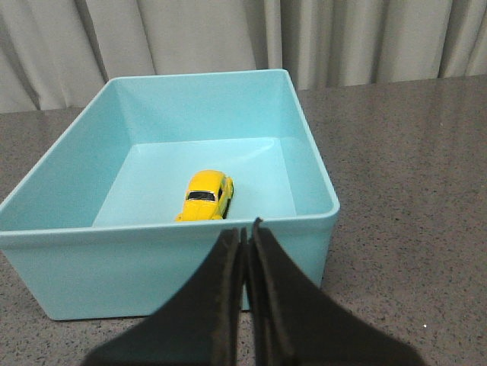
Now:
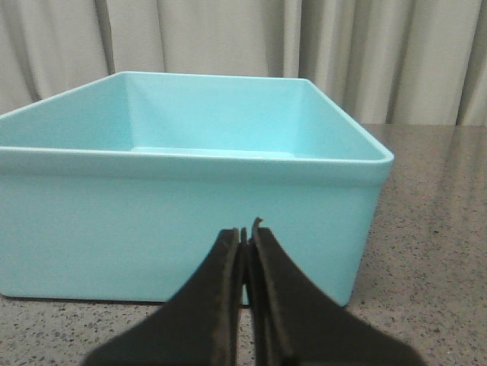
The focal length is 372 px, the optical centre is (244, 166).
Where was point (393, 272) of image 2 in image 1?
[355, 266]
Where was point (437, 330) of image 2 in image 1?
[383, 318]
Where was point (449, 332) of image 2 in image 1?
[392, 319]
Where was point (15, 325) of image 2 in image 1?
[67, 344]
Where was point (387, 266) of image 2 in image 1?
[351, 260]
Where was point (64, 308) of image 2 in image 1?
[100, 325]
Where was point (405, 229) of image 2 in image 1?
[371, 219]
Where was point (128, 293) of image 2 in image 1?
[147, 311]
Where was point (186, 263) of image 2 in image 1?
hidden
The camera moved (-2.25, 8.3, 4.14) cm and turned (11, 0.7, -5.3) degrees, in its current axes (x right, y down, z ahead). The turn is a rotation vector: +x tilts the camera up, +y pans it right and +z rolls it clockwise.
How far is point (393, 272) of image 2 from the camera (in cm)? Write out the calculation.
Match in image 1: (355, 266)
Lens distortion: small
With the camera's turn undone = (355, 266) rotated by (-11, -0.7, 5.3) degrees = (345, 358)
Disparity in y = 358 - 272 = 86 px
Pixels from centre = 358 - 166 = 192 px
Depth = (focal length * move down - pixels from centre * move ahead) / disparity = (372 * 8.3 - 192 * 4.14) / 86 = (3087.6 - 794.88) / 86 = 2292.72 / 86 = 26.7 cm
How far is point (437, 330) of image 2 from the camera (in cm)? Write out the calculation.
Match in image 1: (383, 318)
Lens distortion: small
With the camera's turn undone = (383, 318) rotated by (-11, -0.7, 5.3) degrees = (373, 423)
Disparity in y = 423 - 330 = 93 px
Pixels from centre = 423 - 166 = 257 px
Depth = (focal length * move down - pixels from centre * move ahead) / disparity = (372 * 8.3 - 257 * 4.14) / 93 = (3087.6 - 1063.98) / 93 = 2023.62 / 93 = 21.8 cm
